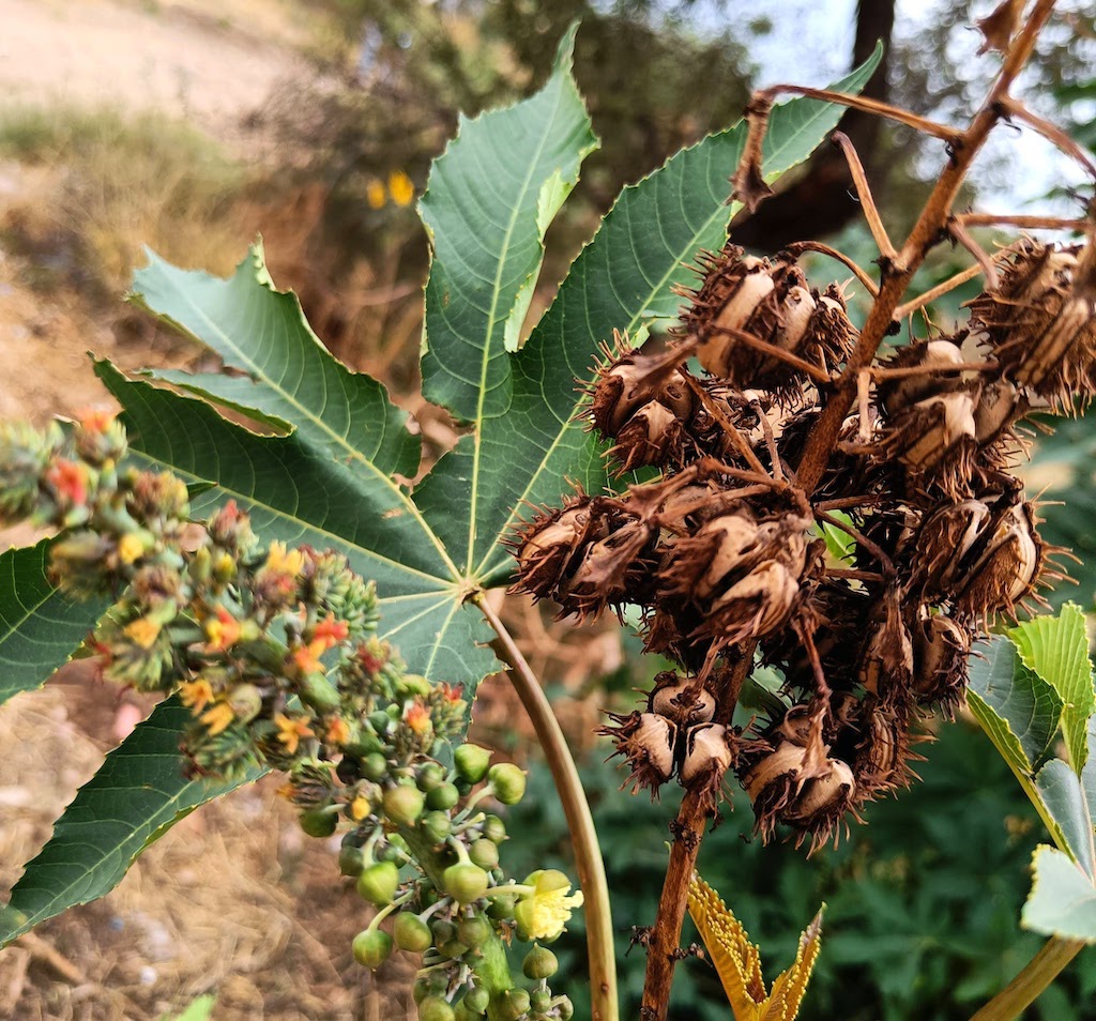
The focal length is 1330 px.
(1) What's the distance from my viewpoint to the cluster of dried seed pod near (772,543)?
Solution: 19.1 centimeters
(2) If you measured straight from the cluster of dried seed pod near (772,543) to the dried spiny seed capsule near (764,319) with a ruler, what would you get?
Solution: 3.4 centimeters
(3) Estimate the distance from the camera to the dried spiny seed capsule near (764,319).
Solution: 19.7 centimeters
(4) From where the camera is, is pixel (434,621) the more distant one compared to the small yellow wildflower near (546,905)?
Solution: yes
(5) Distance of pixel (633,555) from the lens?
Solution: 20.0 centimeters
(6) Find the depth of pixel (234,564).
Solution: 18.1 centimeters
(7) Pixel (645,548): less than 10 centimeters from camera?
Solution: no
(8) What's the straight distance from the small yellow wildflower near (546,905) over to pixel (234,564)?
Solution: 7.3 centimeters
